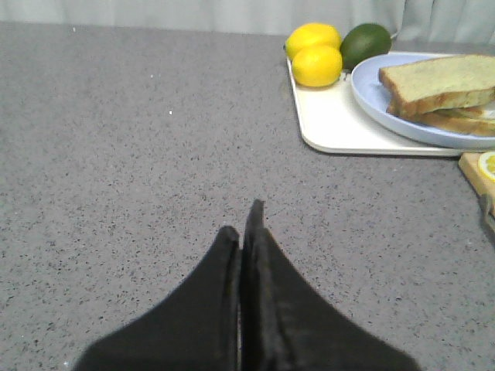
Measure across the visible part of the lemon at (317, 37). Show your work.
Real size ~ 7.9 cm
Edges: (284, 45), (338, 32)
Size in pixels = sqrt((338 - 284)**2 + (45 - 32)**2) = 56 px
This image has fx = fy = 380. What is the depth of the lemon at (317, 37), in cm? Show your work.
Distance = focal length * real size / size in pixels = 380 * 7.9 / 56 = 53.6 cm
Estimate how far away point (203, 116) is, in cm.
48.7
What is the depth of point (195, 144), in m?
0.440
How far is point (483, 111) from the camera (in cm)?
44.4
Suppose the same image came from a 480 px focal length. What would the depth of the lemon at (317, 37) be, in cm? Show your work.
Distance = focal length * real size / size in pixels = 480 * 7.9 / 56 = 67.7 cm
